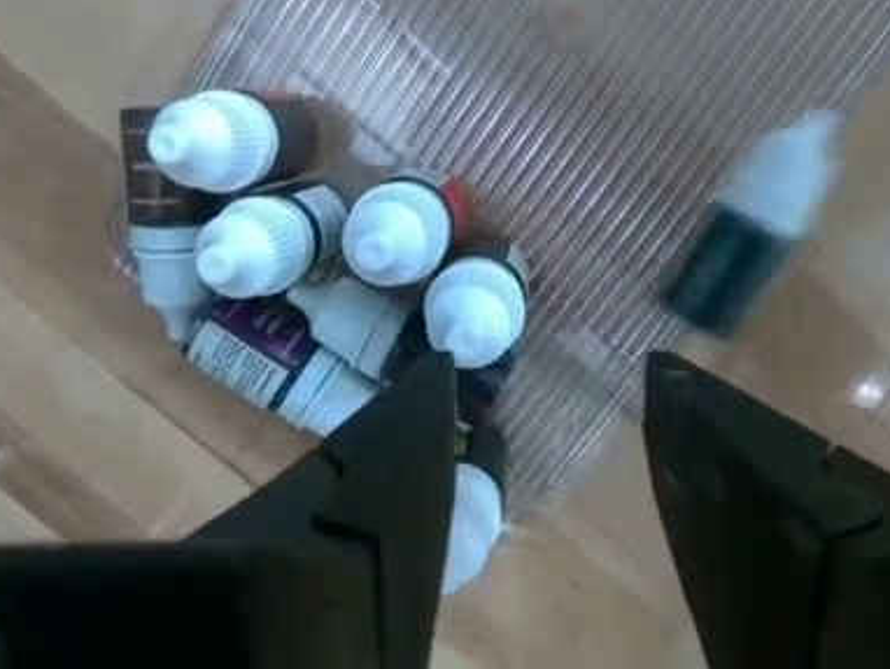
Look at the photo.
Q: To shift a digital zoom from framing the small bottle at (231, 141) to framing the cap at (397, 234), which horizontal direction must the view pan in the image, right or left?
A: right
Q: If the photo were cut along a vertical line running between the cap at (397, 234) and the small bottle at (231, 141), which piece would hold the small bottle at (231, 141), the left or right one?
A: left
